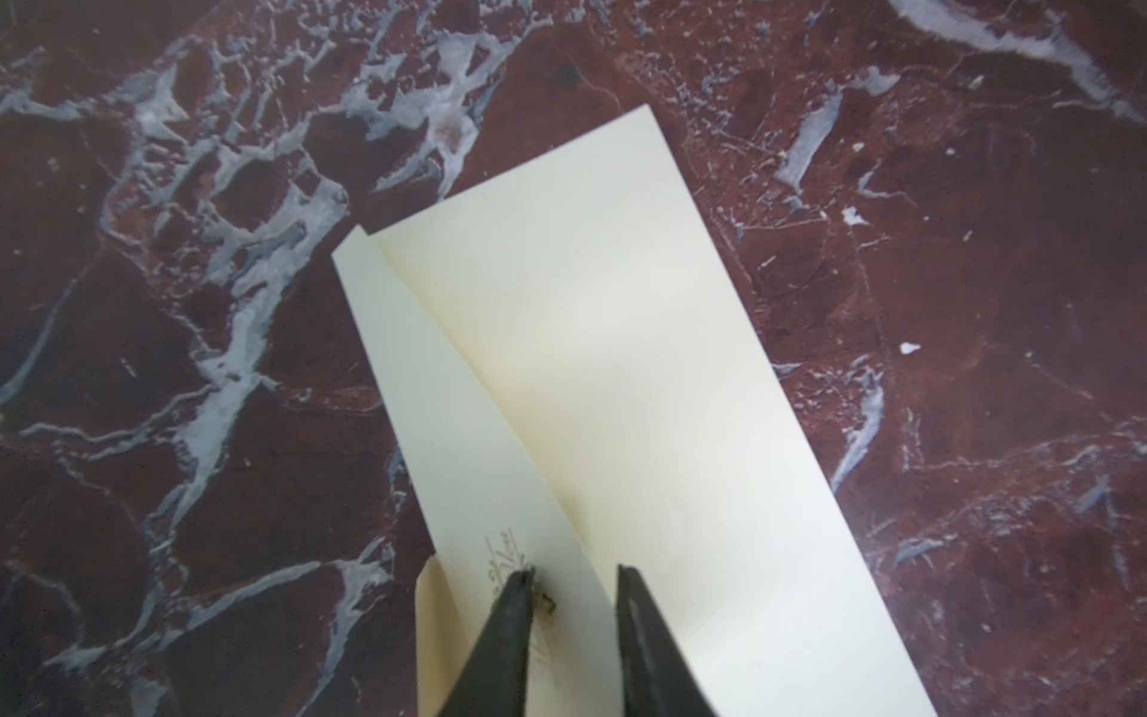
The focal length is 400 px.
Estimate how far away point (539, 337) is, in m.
0.12
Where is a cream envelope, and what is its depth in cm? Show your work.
Pixel: (595, 422)
Opposite edges: (437, 560), (790, 409)
Apparent span = sqrt((790 - 437)^2 + (560 - 409)^2) = 384 px
Real span ≈ 11.3 cm
Depth = focal length * real span / apparent span = 400 * 11.3 / 384 = 11.8 cm
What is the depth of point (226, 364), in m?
0.13
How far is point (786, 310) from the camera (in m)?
0.12
